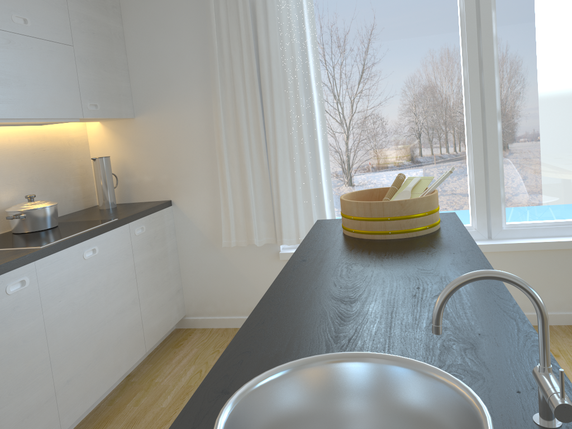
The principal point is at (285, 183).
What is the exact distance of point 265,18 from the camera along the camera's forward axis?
10.3 feet

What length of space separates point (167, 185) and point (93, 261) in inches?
40.3

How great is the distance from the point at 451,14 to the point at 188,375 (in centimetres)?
270

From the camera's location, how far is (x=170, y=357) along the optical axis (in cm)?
315

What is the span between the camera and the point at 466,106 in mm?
3102

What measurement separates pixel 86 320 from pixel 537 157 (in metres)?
2.76

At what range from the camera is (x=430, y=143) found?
10.5 ft

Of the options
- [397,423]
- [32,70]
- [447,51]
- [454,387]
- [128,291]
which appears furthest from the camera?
[447,51]

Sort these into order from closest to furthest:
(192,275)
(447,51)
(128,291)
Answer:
1. (128,291)
2. (447,51)
3. (192,275)

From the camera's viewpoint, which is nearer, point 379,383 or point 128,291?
point 379,383

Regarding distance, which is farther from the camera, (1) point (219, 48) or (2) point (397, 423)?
(1) point (219, 48)

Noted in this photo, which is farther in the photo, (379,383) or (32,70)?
(32,70)

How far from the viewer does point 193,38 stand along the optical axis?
3.33m

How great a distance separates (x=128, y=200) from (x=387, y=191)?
2159 mm

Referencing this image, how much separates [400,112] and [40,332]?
2370mm

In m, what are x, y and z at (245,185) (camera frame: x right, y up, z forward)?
(-0.27, -0.01, 3.28)

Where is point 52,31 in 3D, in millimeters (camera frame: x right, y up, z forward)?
(-1271, 825, 2688)

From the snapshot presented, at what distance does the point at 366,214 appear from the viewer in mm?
1791

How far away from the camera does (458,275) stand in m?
1.31

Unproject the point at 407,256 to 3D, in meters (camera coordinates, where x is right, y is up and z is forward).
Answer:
(0.38, -0.23, 1.53)

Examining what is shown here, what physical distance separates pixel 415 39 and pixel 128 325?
2462 millimetres

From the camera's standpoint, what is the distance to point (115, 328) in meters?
2.73

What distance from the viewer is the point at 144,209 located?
3179 mm
